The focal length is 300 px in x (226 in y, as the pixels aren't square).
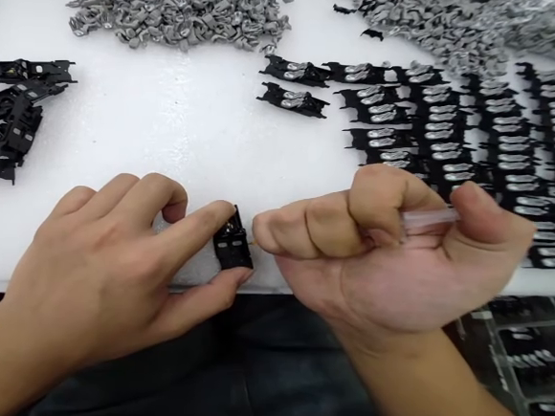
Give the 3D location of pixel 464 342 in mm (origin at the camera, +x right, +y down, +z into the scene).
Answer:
(225, 229, 512)

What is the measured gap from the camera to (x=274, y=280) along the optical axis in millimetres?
223

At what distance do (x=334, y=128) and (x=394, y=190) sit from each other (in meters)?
0.136

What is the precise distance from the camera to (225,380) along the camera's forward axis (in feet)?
1.028

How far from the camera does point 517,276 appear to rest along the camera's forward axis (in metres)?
0.307

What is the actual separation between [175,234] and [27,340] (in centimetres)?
9.6

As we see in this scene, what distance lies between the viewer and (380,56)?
11.95 inches

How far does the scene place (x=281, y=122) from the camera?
0.253 m

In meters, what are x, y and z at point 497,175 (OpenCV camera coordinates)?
(0.174, -0.039, 0.322)

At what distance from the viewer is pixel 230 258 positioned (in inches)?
8.19

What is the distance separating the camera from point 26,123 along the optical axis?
15.7 centimetres

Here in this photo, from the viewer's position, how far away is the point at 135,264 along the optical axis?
13.3 cm

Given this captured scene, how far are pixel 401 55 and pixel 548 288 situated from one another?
0.280 m

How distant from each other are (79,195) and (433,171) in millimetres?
270

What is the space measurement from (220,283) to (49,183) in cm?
14.0

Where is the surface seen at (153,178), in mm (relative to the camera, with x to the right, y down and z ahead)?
(-69, -21, 159)

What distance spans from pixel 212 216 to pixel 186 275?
0.064 metres

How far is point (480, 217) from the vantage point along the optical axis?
0.151m
